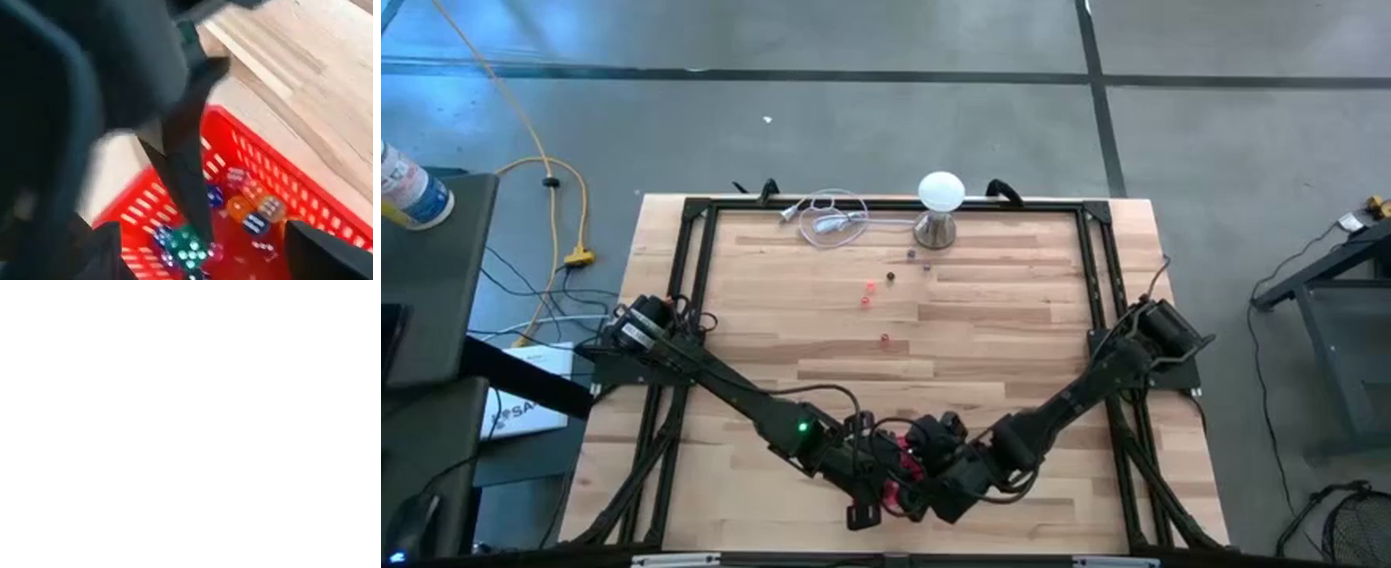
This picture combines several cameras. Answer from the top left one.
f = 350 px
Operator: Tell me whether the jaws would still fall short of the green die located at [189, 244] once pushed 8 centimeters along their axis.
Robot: Yep.
